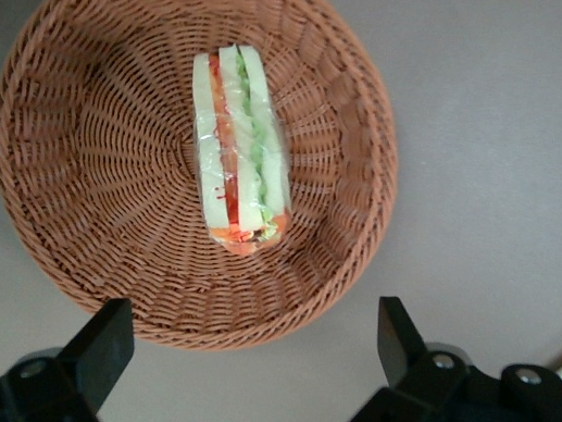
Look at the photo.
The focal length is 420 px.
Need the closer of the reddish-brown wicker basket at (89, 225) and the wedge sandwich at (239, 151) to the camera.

The wedge sandwich

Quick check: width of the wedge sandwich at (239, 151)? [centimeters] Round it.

5 cm

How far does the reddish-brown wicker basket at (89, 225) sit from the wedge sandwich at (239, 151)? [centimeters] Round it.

19 cm

